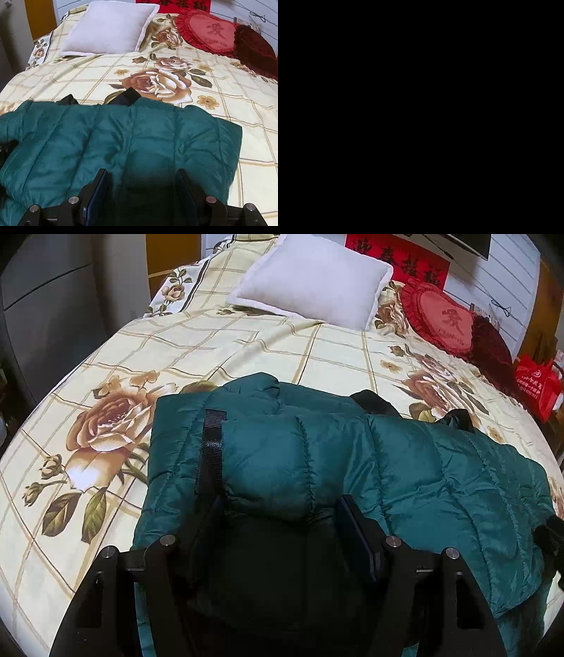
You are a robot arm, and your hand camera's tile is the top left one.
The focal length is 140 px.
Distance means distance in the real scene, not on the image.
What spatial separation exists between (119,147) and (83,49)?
2.032ft

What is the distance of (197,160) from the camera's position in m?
0.14

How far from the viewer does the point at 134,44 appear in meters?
0.61

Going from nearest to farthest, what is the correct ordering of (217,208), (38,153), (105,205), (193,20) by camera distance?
(217,208)
(105,205)
(38,153)
(193,20)

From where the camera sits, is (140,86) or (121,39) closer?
(140,86)

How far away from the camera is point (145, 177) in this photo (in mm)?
125

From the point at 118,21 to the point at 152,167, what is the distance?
68.9 cm

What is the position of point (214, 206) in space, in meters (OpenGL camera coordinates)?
(0.043, -0.050, -0.059)

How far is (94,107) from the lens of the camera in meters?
0.20

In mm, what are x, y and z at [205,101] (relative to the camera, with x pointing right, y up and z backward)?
(153, 30, -302)

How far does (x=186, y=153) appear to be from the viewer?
14.6 centimetres

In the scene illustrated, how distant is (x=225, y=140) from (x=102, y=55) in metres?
0.57

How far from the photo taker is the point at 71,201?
6.5cm

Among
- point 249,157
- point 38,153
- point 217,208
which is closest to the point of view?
point 217,208

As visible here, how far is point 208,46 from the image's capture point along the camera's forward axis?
0.73 m

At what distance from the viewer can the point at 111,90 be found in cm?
34.5

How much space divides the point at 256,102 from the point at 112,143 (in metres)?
0.41

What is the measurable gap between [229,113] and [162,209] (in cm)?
26.5

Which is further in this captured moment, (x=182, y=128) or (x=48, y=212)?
(x=182, y=128)

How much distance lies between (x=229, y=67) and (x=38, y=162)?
2.152 feet

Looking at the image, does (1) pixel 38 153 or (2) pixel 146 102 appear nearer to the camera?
(1) pixel 38 153

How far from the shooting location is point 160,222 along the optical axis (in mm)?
90

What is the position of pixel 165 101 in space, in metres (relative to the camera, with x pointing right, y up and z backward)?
(0.057, 0.026, -0.304)
